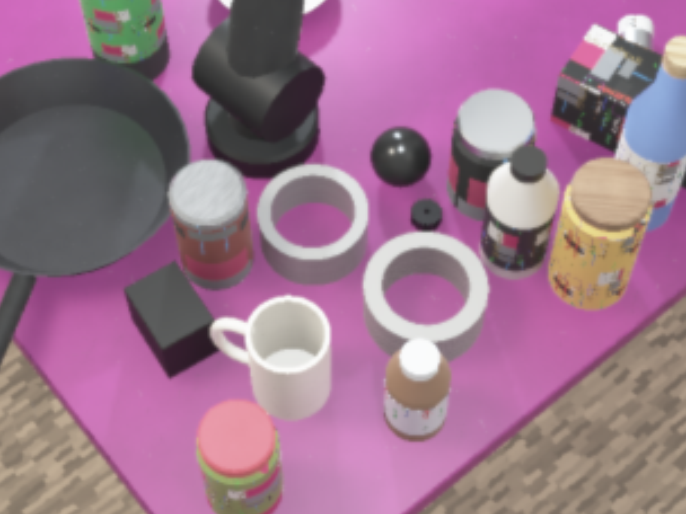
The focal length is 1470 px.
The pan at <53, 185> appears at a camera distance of 4.5 feet.
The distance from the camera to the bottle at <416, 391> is 3.9 feet.
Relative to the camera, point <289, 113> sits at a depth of 4.3 feet.
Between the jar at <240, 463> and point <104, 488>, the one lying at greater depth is point <104, 488>.
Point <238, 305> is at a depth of 4.3 feet.
